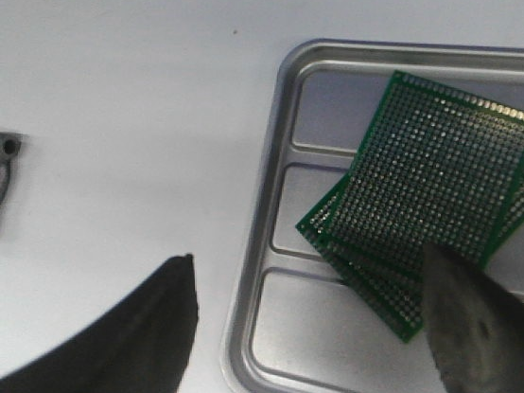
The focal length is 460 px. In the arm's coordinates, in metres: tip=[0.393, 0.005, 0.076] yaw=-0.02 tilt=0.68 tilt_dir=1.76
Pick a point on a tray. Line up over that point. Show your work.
Tray: at (301, 334)
Going straight down, the gripper lands at: (340, 292)
Error right in the image: about -0.017 m
Error up in the image: about -0.015 m
Image right, in the arm's axes = (cos(yaw), sin(yaw)) = (cos(-0.02), sin(-0.02)) = (1.000, -0.020)
Image up, in the arm's axes = (-sin(yaw), cos(yaw)) = (0.020, 1.000)
Move = error right * image right + error up * image up = -0.017 * (1.000, -0.020) + (-0.015) * (0.020, 1.000) = (-0.017, -0.015) m
Goal = tip + move = (0.393, 0.005) + (-0.017, -0.015) = (0.376, -0.010) m
Distance to move = sqrt((-0.017)^2 + (-0.015)^2) = 0.023 m
Lined up before the move (within 0.02 m)? 0.023 >= 0.02, so no
